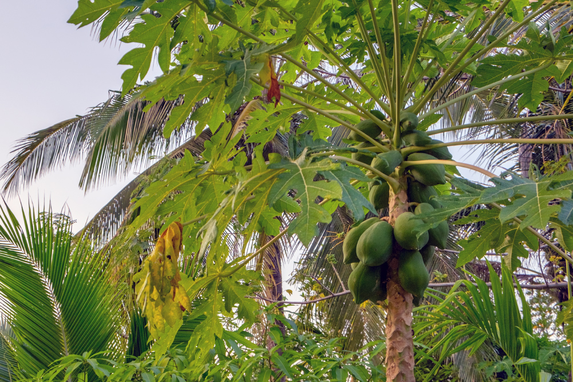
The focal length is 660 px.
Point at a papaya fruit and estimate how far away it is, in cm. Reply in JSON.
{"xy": [412, 272], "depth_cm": 240.0}
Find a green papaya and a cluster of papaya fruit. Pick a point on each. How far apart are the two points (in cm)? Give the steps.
Green papaya: at (354, 240), depth: about 261.3 cm
Cluster of papaya fruit: at (406, 225), depth: about 242.0 cm
Gap in the image plane: about 18.4 cm
Depth gap = 261.3 - 242.0 = 19.3 cm
Straight-line distance = sqrt(gap in the image plane^2 + depth gap^2) = sqrt(18.4^2 + 19.3^2) = 26.7 cm
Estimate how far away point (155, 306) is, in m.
2.29
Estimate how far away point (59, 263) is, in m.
3.79
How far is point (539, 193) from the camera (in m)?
2.15
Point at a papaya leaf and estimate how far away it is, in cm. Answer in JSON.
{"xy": [306, 193], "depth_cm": 212.8}
